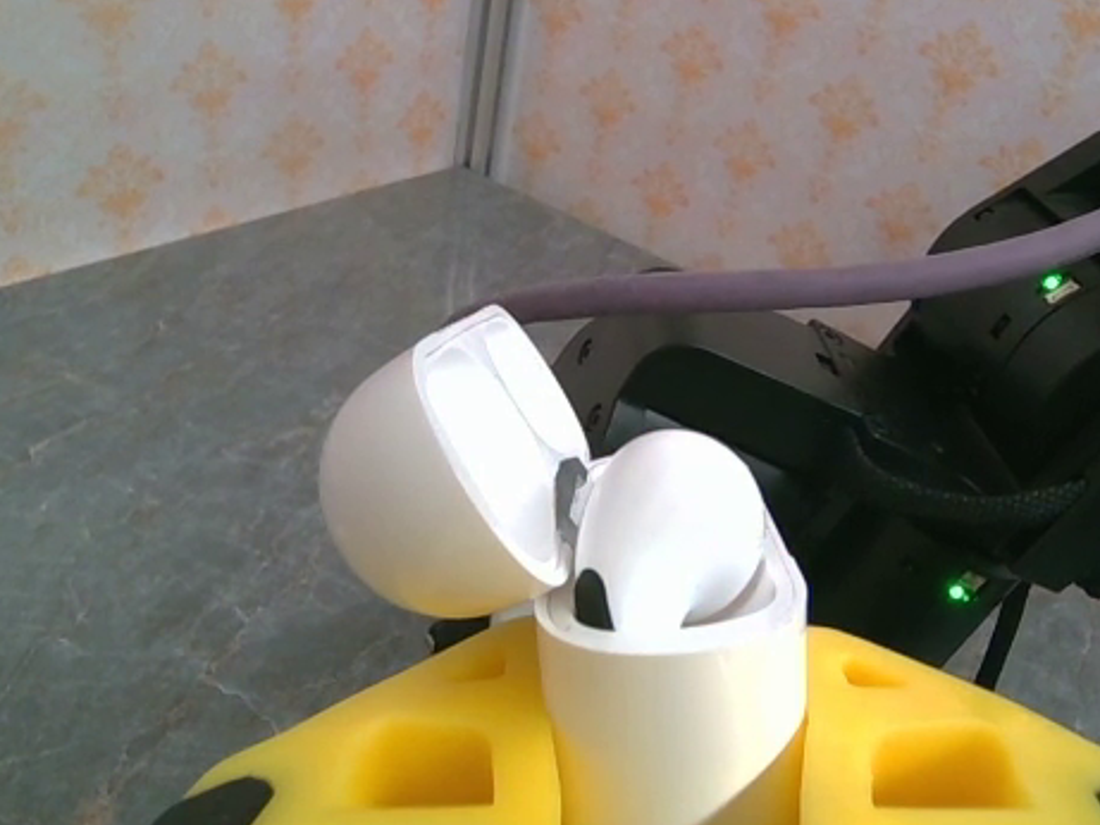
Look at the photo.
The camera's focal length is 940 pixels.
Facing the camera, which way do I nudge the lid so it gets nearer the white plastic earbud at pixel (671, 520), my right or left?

Left

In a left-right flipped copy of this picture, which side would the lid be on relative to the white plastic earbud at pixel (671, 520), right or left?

Right

